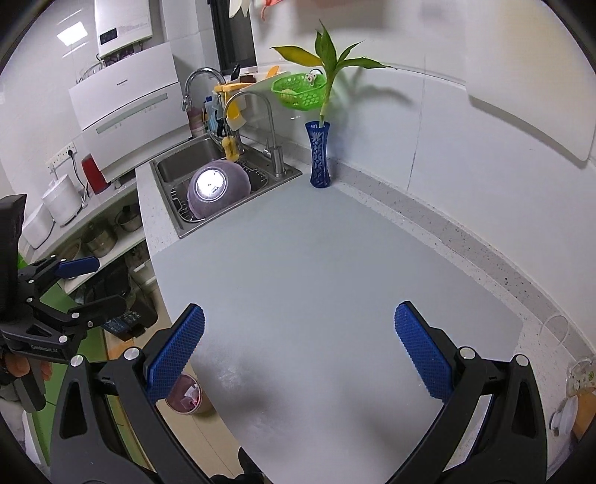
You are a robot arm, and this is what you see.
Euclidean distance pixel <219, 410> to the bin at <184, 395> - 0.942 metres
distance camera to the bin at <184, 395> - 0.875 metres
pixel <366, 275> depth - 0.408 metres
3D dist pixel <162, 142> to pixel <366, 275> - 1.159 metres
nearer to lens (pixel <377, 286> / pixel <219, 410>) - Pixel <219, 410>
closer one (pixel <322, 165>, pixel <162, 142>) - Pixel <322, 165>
